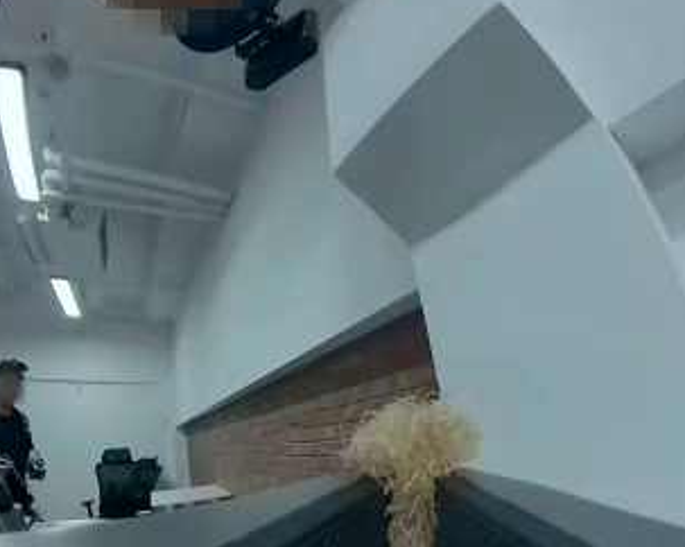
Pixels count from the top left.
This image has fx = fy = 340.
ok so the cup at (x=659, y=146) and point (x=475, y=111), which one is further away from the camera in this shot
no cup visible
